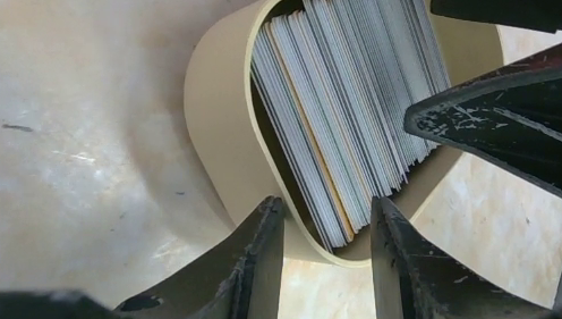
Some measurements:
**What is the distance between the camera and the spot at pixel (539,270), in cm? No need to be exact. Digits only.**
39

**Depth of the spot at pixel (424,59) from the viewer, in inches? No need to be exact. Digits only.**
9

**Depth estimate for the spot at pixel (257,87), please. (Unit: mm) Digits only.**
160

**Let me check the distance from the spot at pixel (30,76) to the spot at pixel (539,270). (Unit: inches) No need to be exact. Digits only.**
15

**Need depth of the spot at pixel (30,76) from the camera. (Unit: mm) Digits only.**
146

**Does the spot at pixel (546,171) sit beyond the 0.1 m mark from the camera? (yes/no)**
yes

